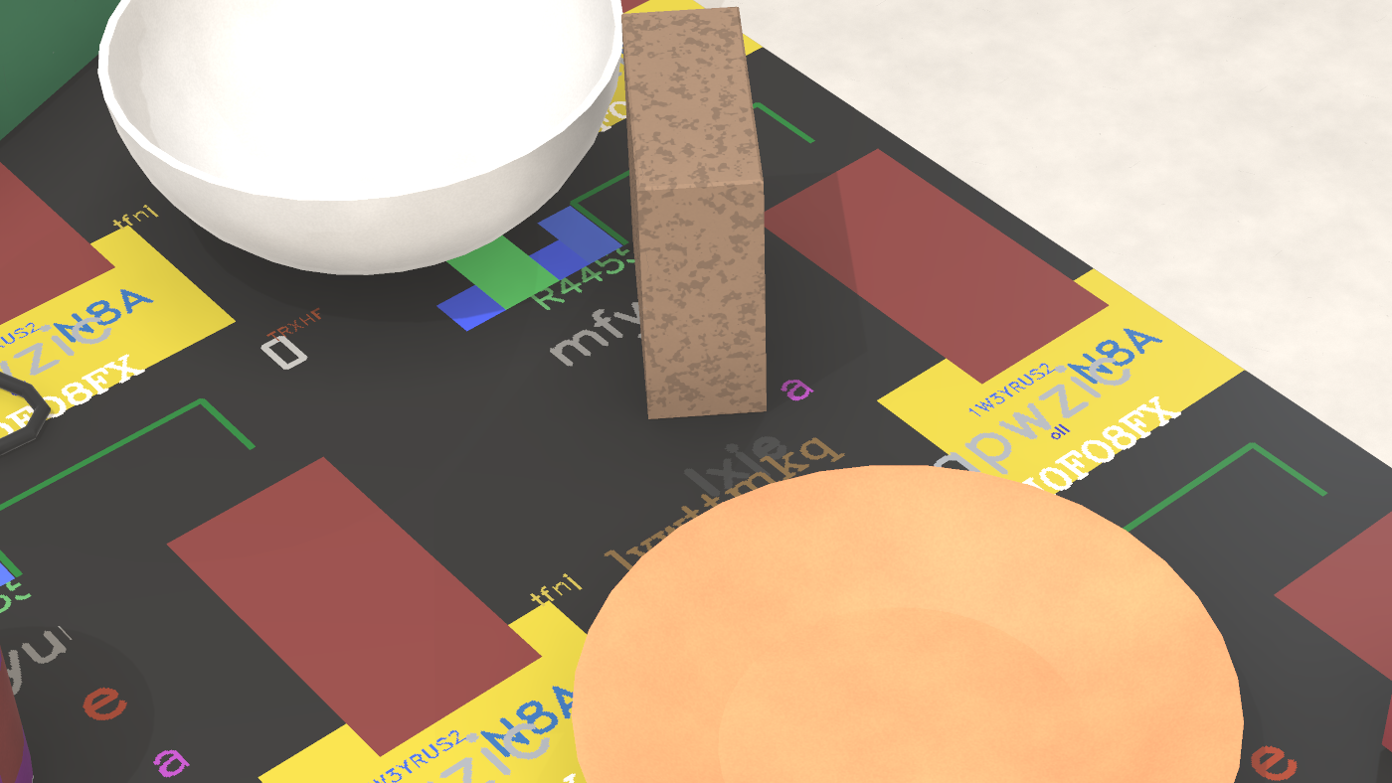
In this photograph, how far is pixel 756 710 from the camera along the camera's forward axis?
0.781 metres

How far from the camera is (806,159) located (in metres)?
0.962

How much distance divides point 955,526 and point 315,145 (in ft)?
0.905

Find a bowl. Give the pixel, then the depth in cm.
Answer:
(360, 118), 97.6 cm

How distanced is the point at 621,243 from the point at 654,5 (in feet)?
0.428

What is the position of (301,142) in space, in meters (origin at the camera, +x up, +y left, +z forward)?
(0.082, 0.130, 0.968)

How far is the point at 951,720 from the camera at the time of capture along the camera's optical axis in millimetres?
777

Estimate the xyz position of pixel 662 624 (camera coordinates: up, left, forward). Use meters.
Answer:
(-0.063, 0.009, 0.790)

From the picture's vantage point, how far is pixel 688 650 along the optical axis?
31.06 inches

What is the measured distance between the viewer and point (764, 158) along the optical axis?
963 millimetres

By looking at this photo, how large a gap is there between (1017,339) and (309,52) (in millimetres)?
261

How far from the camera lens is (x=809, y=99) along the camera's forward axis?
98.6 centimetres

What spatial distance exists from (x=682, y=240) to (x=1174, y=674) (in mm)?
182

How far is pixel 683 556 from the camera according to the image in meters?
0.802

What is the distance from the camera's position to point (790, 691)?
0.786 metres

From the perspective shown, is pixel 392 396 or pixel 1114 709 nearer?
pixel 1114 709

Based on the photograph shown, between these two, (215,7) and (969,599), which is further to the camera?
(215,7)

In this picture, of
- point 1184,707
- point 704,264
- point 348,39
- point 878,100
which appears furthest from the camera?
point 878,100
